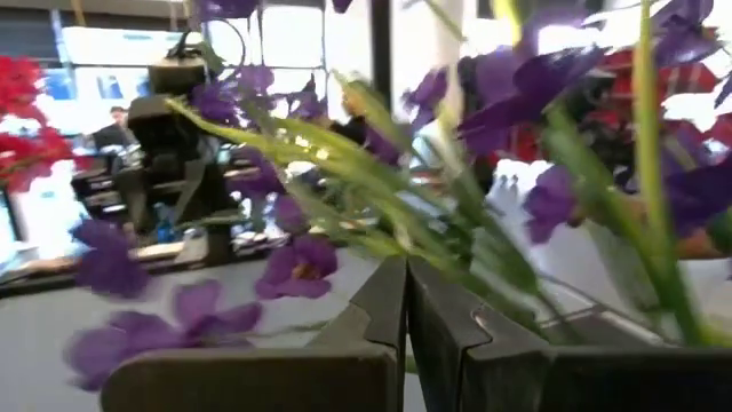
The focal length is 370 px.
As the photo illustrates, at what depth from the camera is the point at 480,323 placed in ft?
0.22

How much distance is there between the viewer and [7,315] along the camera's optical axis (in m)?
0.57

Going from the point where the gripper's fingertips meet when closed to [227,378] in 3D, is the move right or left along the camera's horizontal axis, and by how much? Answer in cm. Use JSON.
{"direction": "left", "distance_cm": 2.4}

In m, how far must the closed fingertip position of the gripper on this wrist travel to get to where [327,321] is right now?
0.47

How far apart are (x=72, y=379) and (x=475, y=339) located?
21.15 inches

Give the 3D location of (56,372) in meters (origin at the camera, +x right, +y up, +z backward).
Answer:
(-0.382, -0.198, -0.447)

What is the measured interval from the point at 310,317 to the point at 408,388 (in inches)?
7.85

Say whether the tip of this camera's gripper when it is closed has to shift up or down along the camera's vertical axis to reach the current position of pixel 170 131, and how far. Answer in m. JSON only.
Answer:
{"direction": "up", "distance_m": 0.098}

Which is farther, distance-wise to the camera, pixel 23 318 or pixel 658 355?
pixel 23 318

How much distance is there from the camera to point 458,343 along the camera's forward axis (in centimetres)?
6.1

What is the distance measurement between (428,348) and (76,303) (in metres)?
0.74

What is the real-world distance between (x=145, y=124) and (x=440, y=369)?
15.43 inches

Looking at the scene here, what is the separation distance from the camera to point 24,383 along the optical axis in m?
0.43

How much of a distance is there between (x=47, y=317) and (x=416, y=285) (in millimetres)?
713

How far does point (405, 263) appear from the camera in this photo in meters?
0.10

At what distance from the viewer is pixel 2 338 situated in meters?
0.52

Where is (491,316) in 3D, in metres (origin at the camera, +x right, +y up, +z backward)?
(0.023, -0.020, -0.069)

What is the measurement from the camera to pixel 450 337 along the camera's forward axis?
0.06 metres

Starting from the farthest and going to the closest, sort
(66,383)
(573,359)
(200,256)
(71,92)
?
1. (71,92)
2. (200,256)
3. (66,383)
4. (573,359)

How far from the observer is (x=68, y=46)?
348.3 centimetres

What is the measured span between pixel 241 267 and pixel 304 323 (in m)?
0.26

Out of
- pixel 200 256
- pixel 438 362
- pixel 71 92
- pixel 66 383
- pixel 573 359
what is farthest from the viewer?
pixel 71 92

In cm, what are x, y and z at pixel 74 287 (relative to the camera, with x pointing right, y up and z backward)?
(-53.1, -14.1, -66.0)

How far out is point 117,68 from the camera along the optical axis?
367.1cm

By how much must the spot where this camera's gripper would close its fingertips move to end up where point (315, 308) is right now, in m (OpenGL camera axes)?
(-0.096, -0.136, -0.471)

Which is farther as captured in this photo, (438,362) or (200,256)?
(200,256)
